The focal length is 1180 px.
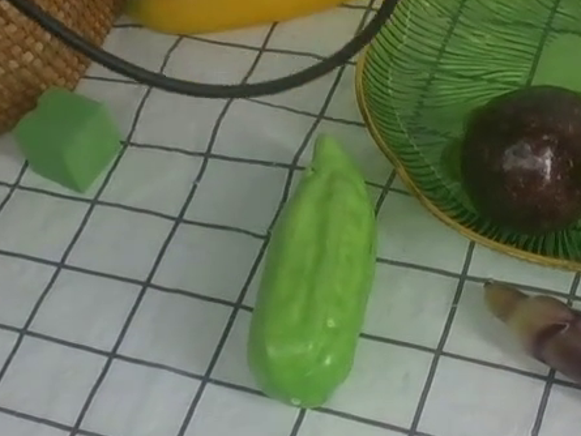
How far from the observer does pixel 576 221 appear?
1.759 ft

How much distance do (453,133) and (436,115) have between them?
0.014m

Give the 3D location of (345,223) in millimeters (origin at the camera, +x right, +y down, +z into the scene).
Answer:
(24, 3, 511)

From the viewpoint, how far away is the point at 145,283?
1.833ft

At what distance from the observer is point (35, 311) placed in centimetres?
56.0

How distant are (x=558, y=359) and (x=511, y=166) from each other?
81 mm

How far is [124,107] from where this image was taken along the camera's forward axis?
63.2 centimetres

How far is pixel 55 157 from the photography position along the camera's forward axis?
0.579 meters

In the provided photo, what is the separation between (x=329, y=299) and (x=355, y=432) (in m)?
0.058

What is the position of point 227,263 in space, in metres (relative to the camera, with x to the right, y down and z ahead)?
(-0.030, 0.021, 0.558)

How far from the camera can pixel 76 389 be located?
0.529 metres

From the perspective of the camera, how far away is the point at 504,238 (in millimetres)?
520

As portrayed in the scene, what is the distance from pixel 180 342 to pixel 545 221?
17.0 centimetres

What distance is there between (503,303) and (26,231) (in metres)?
0.241

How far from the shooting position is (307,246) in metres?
0.502

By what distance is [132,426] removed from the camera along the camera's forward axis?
0.513 meters

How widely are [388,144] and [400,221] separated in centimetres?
3.7

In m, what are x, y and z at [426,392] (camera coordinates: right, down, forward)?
(0.058, 0.074, 0.502)
